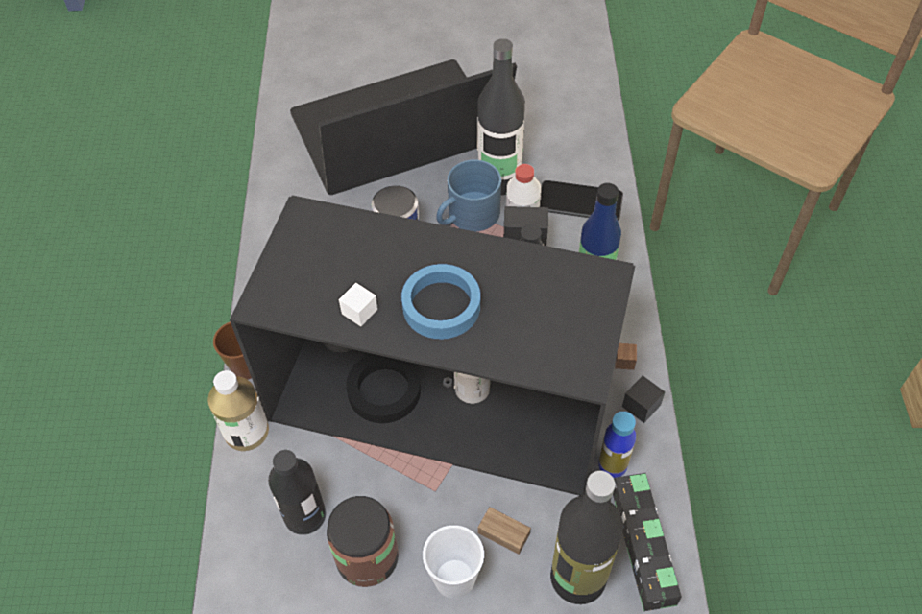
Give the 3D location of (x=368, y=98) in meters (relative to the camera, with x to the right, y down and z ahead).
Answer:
(-0.173, -0.391, 1.840)

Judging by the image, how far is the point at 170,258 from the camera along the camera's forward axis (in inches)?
111.28

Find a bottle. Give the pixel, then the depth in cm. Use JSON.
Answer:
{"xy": [501, 116], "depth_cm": 156.0}

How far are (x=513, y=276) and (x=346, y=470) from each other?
15.38 inches

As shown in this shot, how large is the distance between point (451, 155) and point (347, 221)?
479mm

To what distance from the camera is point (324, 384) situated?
149.8 centimetres

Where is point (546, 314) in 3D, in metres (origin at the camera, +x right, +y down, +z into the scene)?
(0.109, 0.009, 1.242)

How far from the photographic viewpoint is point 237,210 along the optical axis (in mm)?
2925

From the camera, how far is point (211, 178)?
9.837ft

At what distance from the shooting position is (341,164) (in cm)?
164.4

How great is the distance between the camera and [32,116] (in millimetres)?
3163

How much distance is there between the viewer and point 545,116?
182.3 cm

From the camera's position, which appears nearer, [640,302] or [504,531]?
[504,531]

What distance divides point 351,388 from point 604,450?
384 mm

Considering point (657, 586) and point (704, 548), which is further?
point (704, 548)

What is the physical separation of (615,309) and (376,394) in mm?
424

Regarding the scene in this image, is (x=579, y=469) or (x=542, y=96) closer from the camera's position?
(x=579, y=469)

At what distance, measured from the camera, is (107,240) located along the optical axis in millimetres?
2868
